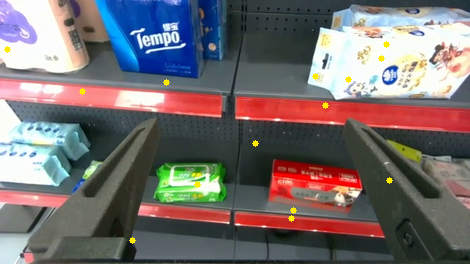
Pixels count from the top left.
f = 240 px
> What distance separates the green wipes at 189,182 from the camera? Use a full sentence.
The distance between the lens and the green wipes at 189,182 is 664 millimetres.
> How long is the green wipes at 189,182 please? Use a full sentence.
A ruler laid along the green wipes at 189,182 would read about 179 millimetres.
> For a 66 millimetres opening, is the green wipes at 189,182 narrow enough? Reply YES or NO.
NO
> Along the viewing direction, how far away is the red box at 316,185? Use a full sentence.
The red box at 316,185 lies at roughly 636 millimetres from the camera.
